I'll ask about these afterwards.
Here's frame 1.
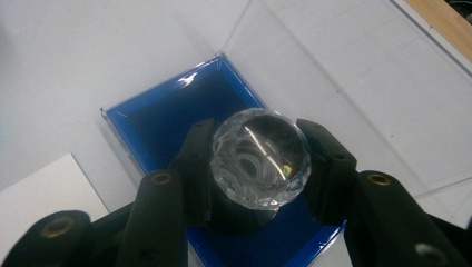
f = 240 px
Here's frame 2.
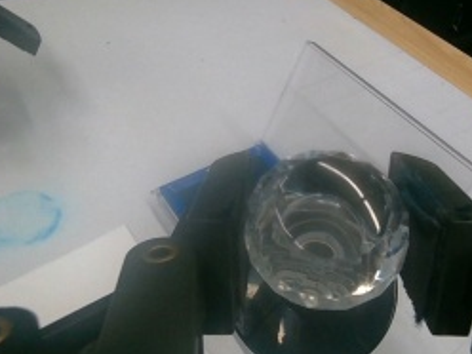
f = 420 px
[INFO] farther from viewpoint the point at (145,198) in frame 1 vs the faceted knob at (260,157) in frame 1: The faceted knob at (260,157) in frame 1
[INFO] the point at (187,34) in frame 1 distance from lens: 19 cm
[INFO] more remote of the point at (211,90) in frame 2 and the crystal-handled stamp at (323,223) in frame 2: The point at (211,90) in frame 2
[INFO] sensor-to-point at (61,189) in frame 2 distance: 30 cm
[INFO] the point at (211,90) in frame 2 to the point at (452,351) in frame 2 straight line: 28 cm
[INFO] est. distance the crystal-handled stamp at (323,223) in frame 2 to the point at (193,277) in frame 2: 3 cm
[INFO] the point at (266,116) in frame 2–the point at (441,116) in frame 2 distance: 16 cm
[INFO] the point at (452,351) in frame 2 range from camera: 22 cm
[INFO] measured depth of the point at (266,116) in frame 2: 35 cm
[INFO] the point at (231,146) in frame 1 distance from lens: 9 cm
